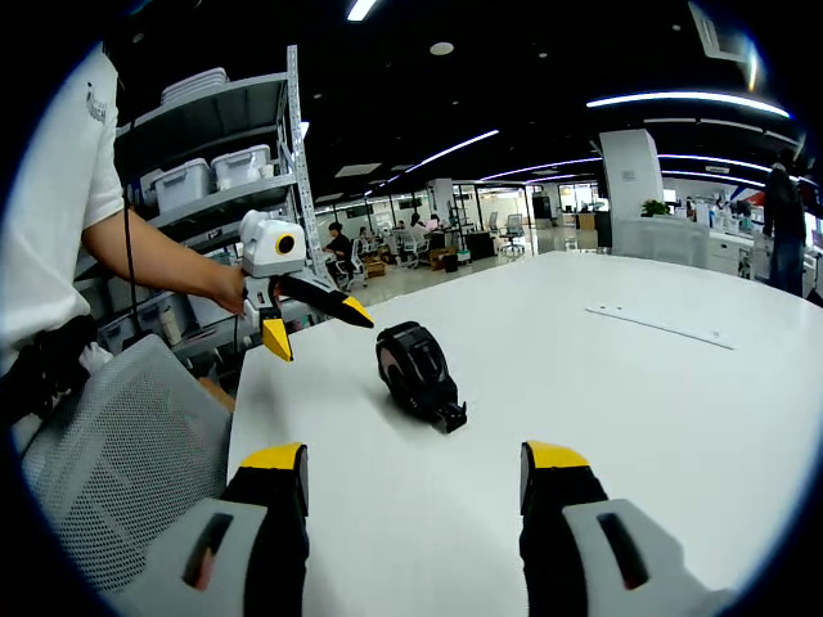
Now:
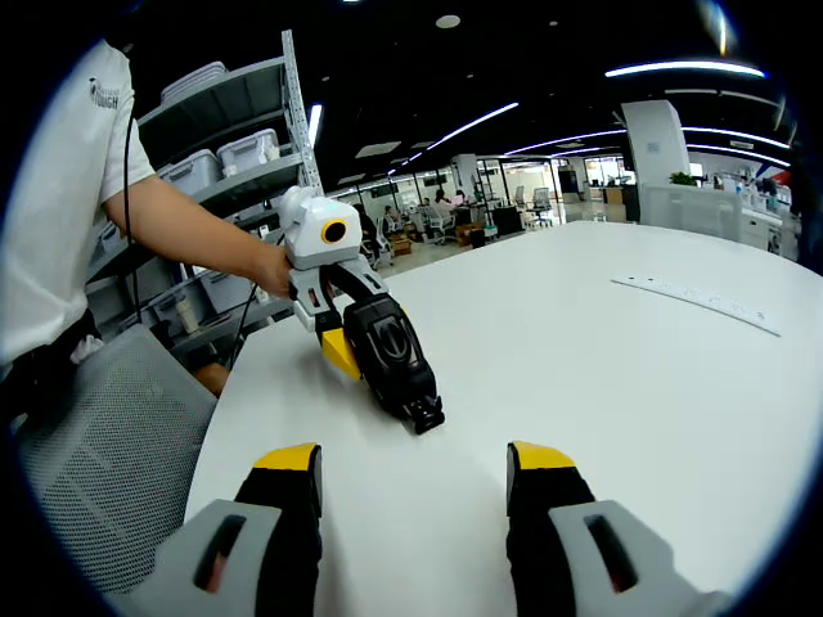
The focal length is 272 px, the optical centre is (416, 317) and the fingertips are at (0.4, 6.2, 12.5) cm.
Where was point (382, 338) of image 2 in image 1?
[420, 358]
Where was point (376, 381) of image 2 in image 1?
[412, 390]
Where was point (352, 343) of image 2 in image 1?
[394, 362]
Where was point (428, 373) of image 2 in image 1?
[452, 384]
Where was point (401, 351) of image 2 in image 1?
[437, 368]
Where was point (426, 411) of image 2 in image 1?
[453, 414]
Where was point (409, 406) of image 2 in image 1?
[438, 411]
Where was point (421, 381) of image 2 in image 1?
[447, 390]
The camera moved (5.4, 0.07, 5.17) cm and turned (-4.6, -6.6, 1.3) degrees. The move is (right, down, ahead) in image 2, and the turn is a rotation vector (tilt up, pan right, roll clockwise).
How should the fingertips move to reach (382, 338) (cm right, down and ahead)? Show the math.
Match in image 1: (420, 358)
Lens distortion: small
Corrected for the turn = (420, 358) rotated by (4.6, 6.6, -1.3) degrees = (452, 336)
Shift in x = 452 - 382 = 70 px
Pixels from centre = 452 - 416 = 36 px
Depth = (focal length * move right - pixels from centre * move ahead) / shift = (272 * 5.4 - 36 * 5.17) / 70 = (1468.8 - 186.12) / 70 = 1282.68 / 70 = 18.3 cm
Right of the camera = (x - centre x) * depth / focal length = (382 - 416) * 18.3 / 272 = -2.3 cm
Down from the camera = (y - centre y) * depth / focal length = (338 - 317) * 18.3 / 272 = 1.4 cm
From the fingertips = (right, down, depth) - fingertips = (-2.3, 1.4, 18.3) - (0.4, 6.2, 12.5) = (-2.7, -4.8, 5.8) cm
Between the fingers? no
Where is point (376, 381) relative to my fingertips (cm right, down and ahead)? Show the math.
Match in image 1: (412, 390)
Lens distortion: small
Corrected for the turn = (412, 390) rotated by (4.6, 6.6, -1.3) degrees = (445, 367)
Shift in x = 445 - 376 = 69 px
Pixels from centre = 445 - 416 = 29 px
Depth = (focal length * move right - pixels from centre * move ahead) / shift = (272 * 5.4 - 29 * 5.17) / 69 = (1468.8 - 149.93) / 69 = 1318.87 / 69 = 19.1 cm
Right of the camera = (x - centre x) * depth / focal length = (376 - 416) * 19.1 / 272 = -2.8 cm
Down from the camera = (y - centre y) * depth / focal length = (381 - 317) * 19.1 / 272 = 4.5 cm
From the fingertips = (right, down, depth) - fingertips = (-2.8, 4.5, 19.1) - (0.4, 6.2, 12.5) = (-3.2, -1.7, 6.6) cm
Between the fingers? no
